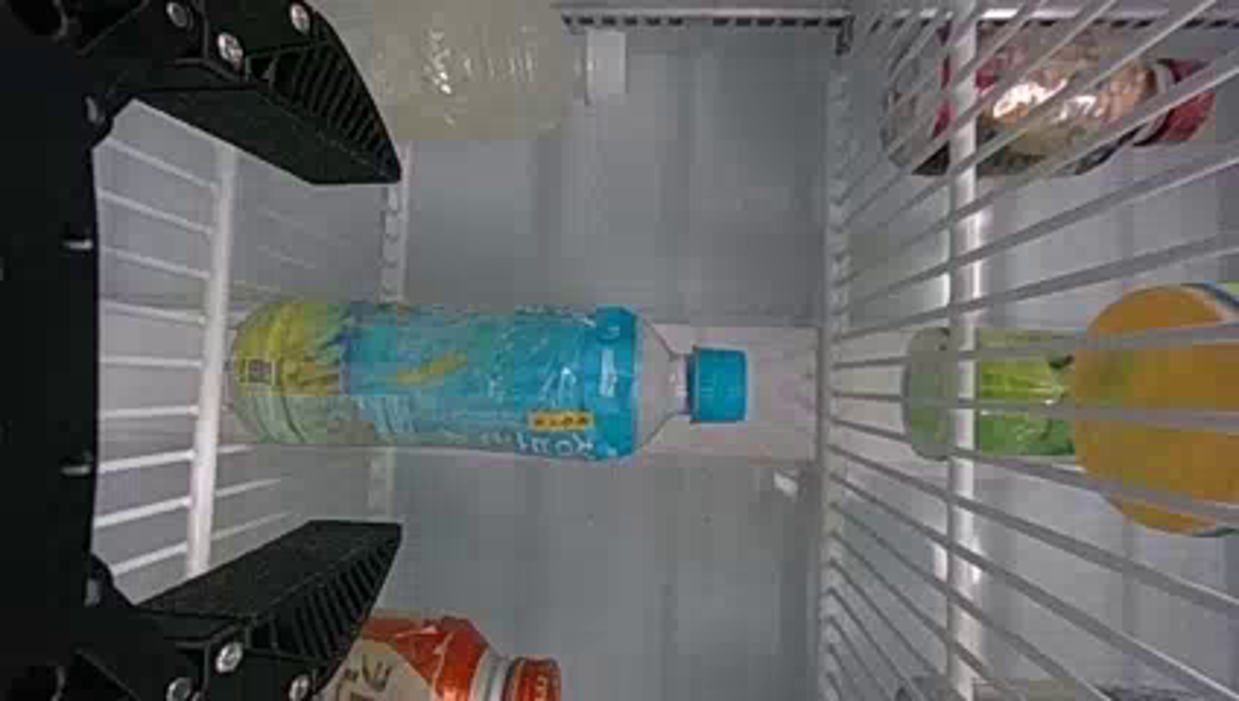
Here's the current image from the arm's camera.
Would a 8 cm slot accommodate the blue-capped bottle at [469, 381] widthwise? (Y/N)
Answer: Y.
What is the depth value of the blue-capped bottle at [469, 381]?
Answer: 239 mm.
